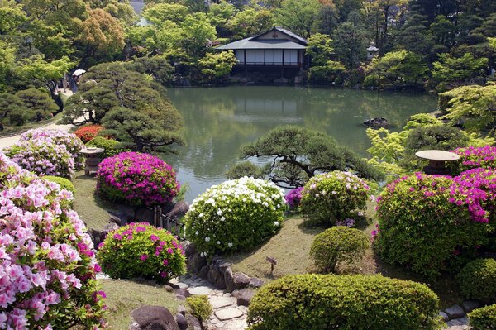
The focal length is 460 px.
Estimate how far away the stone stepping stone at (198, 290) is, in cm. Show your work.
Opposite edges: (187, 290), (212, 290)
Physical size ≈ 34.9 cm
Size in the image = 212 - 187 = 25 px
Depth = focal length × physical size / size in the image = 460 × 34.9 / 25 = 642.2 cm
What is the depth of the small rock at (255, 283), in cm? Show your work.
Opposite edges: (248, 282), (264, 282)
Physical size ≈ 20.3 cm
Size in the image = 264 - 248 = 16 px
Depth = focal length × physical size / size in the image = 460 × 20.3 / 16 = 583.6 cm
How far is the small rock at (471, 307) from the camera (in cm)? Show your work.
Opposite edges: (464, 311), (480, 303)
Physical size ≈ 19.9 cm
Size in the image = √((480 - 464)² + (311 - 303)²) = 18 px
Depth = focal length × physical size / size in the image = 460 × 19.9 / 18 = 508.6 cm
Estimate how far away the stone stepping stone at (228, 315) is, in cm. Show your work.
Opposite edges: (215, 315), (242, 311)
Physical size ≈ 33.3 cm
Size in the image = √((242 - 215)² + (315 - 311)²) = 27 px
Depth = focal length × physical size / size in the image = 460 × 33.3 / 27 = 567.3 cm
